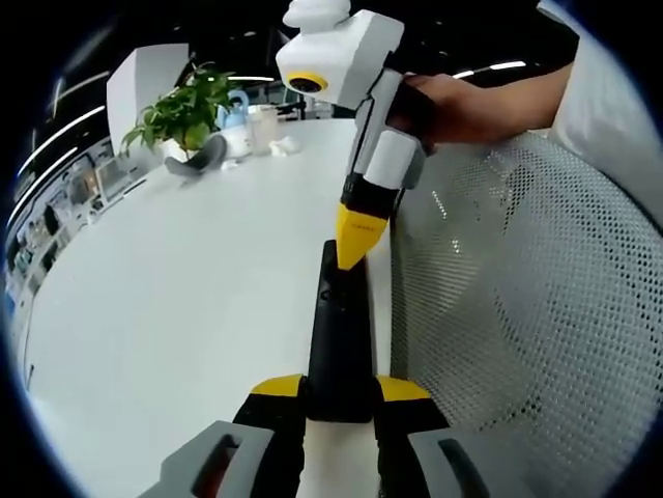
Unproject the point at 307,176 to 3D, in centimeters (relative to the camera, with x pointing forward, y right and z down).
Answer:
(36.0, -6.4, -15.7)

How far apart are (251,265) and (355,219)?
0.395 feet

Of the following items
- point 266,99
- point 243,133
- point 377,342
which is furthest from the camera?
point 266,99

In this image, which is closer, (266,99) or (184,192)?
(184,192)

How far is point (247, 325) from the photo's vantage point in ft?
0.498

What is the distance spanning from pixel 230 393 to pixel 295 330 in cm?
6.7

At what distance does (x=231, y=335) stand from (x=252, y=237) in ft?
0.407

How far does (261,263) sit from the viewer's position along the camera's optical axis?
0.201 meters

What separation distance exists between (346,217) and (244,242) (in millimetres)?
144

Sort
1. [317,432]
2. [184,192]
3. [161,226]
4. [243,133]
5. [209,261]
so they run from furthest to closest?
[243,133]
[184,192]
[161,226]
[209,261]
[317,432]

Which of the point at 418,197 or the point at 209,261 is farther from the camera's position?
the point at 418,197

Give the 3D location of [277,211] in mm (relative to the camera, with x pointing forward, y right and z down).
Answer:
(273, -87, -73)

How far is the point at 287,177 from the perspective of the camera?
0.360m

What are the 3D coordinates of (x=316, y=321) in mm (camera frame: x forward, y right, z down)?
(148, -19, 38)

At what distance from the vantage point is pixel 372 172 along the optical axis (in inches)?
4.49

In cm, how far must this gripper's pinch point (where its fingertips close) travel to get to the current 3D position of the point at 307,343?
2.9

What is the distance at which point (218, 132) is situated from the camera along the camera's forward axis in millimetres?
442

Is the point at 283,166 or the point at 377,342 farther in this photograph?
the point at 283,166

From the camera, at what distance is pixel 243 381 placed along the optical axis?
0.120 meters

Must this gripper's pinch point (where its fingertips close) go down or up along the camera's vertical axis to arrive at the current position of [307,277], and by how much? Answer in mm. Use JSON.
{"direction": "up", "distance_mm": 41}

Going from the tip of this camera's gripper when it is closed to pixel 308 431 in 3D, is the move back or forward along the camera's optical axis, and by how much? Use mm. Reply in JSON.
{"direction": "back", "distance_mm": 25}

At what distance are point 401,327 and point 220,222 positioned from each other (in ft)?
0.843

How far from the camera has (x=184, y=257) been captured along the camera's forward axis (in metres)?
0.210

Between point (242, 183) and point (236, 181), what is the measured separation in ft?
0.090

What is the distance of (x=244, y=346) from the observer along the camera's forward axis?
13.9 centimetres

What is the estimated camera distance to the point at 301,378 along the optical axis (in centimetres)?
9.8

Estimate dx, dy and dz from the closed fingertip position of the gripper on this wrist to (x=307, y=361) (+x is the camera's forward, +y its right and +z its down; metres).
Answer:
(0.009, -0.021, 0.012)
